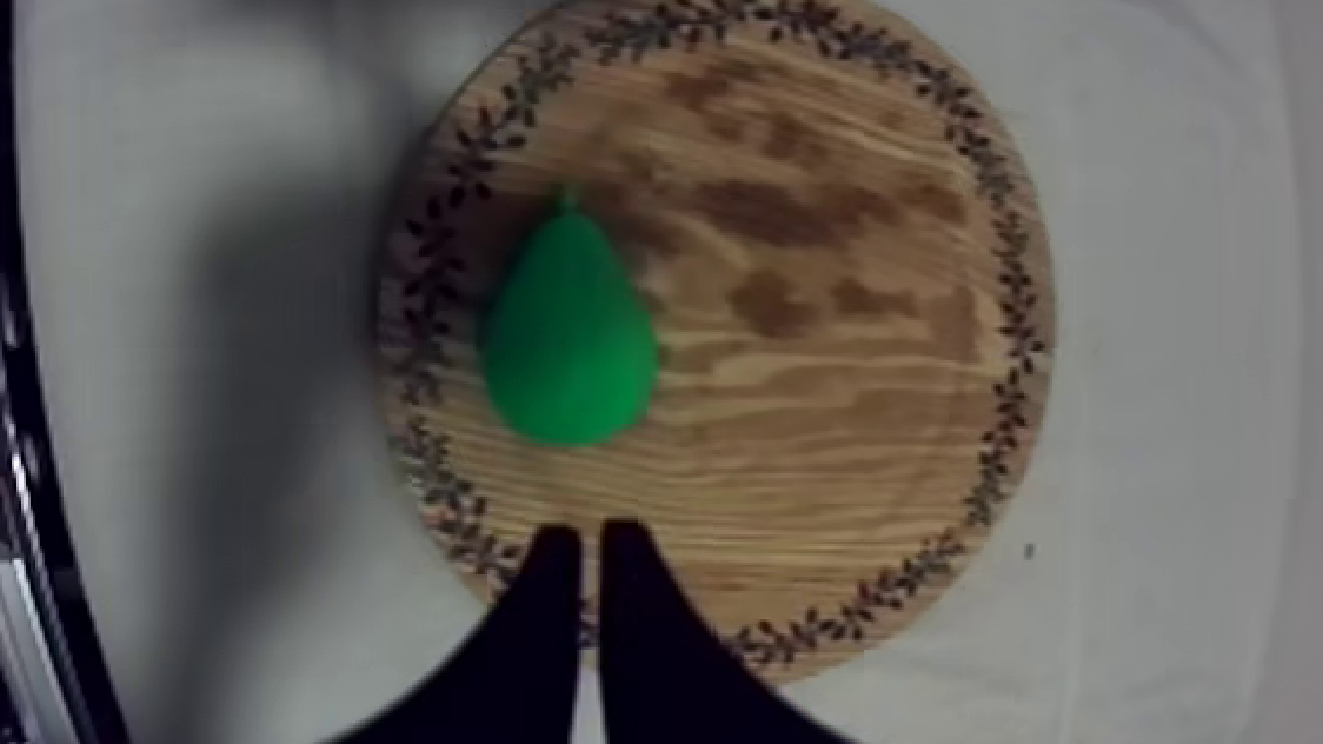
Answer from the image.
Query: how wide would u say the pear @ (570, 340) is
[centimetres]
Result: ~5.9 cm.
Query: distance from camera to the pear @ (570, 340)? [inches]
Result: ~11.9 in.
